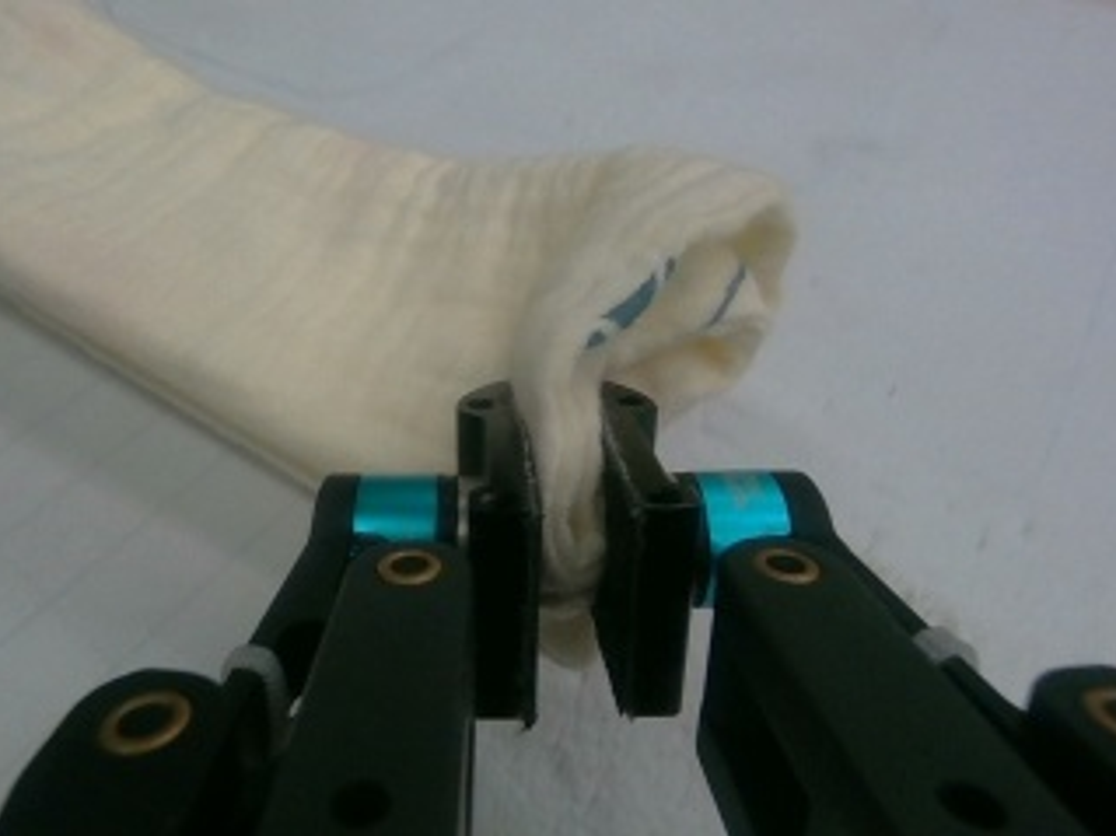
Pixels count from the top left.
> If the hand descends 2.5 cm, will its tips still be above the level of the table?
yes
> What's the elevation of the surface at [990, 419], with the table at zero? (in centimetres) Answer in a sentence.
It's 0.0 cm up.
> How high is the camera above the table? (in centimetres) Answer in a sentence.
The camera is at 12.8 cm.
